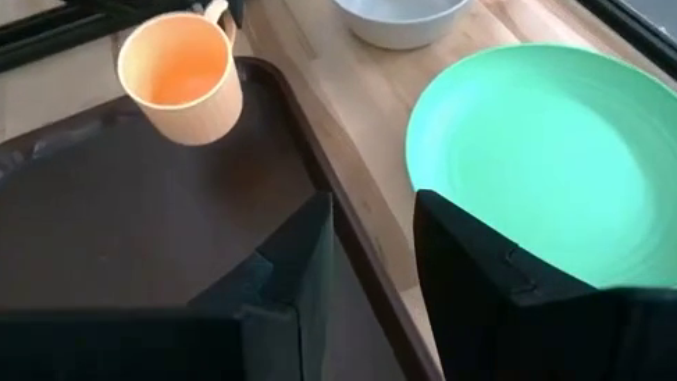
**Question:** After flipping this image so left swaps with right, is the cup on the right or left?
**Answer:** Right

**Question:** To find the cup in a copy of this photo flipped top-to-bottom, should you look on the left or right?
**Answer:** Left

